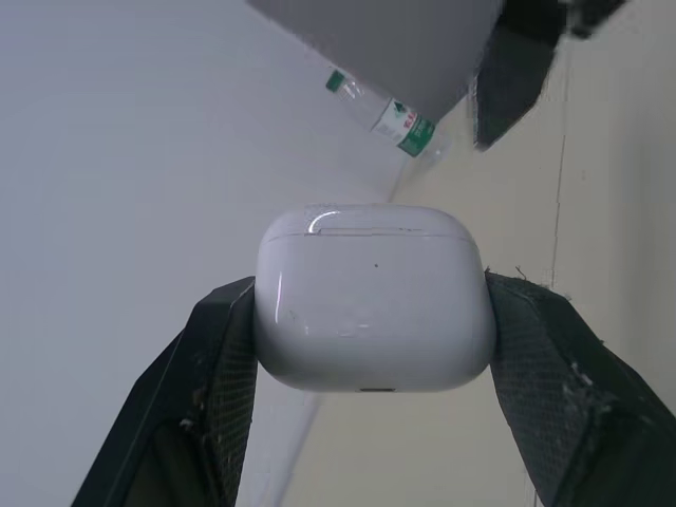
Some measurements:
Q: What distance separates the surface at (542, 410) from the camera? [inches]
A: 2.7 in
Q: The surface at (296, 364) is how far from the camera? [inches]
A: 3.3 in
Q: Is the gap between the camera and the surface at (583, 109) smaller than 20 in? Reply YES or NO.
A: YES
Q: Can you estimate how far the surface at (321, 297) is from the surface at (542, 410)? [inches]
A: 1.7 in
